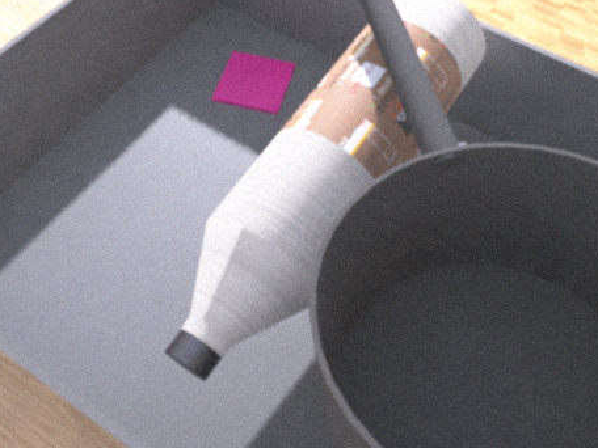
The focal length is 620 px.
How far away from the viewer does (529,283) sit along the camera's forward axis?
0.411 meters

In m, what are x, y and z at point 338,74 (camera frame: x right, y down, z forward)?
(0.027, -0.103, 0.420)

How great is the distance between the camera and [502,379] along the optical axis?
1.222 ft

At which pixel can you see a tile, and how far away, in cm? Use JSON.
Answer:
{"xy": [255, 83], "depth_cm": 60.9}

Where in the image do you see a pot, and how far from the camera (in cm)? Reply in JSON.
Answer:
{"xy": [523, 325], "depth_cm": 39.3}

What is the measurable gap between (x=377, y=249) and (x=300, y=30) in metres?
0.332

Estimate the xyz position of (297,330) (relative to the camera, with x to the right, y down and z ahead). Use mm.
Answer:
(-1, 83, 488)

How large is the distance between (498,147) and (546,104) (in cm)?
20.3

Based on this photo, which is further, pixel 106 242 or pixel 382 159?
pixel 106 242

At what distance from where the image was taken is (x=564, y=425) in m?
0.352

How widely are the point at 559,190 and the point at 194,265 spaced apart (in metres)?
0.293

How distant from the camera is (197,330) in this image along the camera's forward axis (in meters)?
0.367

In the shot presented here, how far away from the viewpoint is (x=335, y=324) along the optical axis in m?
0.362

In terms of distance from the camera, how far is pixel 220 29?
65.1 centimetres

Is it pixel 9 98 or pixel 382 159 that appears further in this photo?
pixel 9 98

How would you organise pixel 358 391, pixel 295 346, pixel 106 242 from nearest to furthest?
pixel 358 391, pixel 295 346, pixel 106 242

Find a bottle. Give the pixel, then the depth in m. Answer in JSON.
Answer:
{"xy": [316, 178], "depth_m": 0.377}

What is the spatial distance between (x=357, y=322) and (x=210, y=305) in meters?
0.099

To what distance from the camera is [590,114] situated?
49.1cm

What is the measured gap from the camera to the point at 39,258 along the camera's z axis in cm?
52.2
